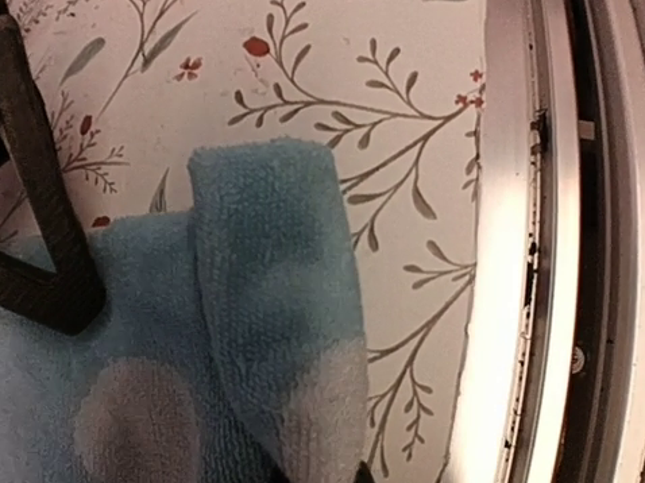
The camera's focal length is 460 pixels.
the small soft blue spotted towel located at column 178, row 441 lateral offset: left by 36 mm
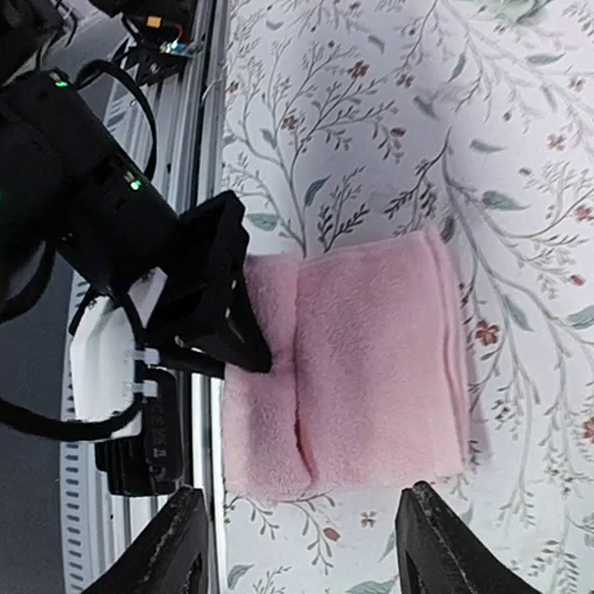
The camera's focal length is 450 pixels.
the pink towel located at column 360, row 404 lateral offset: right by 37 mm
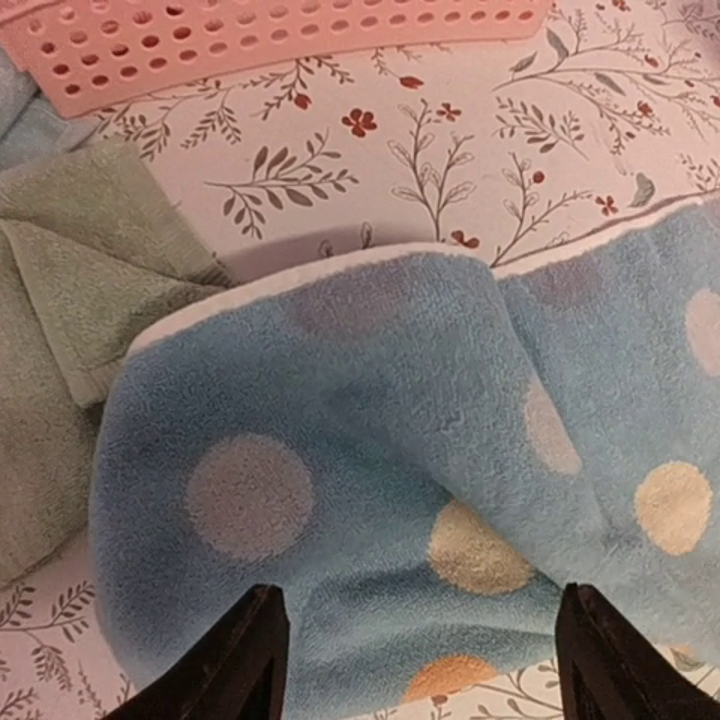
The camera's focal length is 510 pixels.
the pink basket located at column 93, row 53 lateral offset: left by 145 mm
